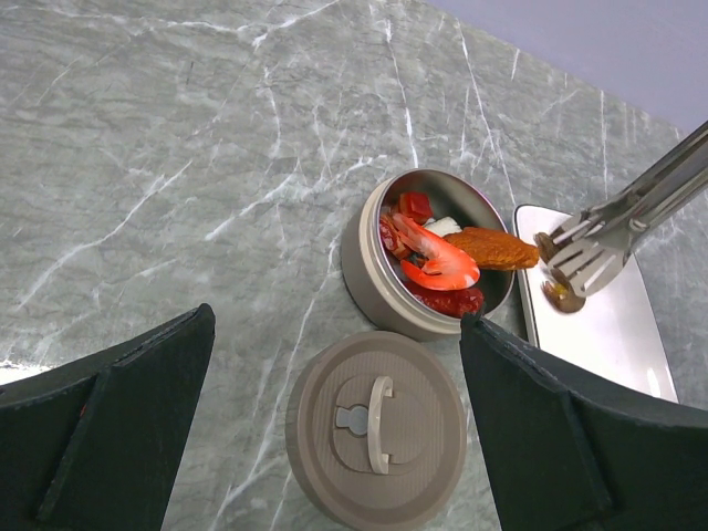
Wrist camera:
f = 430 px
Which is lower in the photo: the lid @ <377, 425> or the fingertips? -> The lid @ <377, 425>.
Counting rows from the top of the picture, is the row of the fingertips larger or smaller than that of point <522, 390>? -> Smaller.
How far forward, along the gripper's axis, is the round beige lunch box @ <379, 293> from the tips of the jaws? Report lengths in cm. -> Approx. 7.5 cm.
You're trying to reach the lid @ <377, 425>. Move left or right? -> Right.
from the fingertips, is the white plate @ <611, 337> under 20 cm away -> Nope.
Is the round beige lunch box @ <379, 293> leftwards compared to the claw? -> Nope.
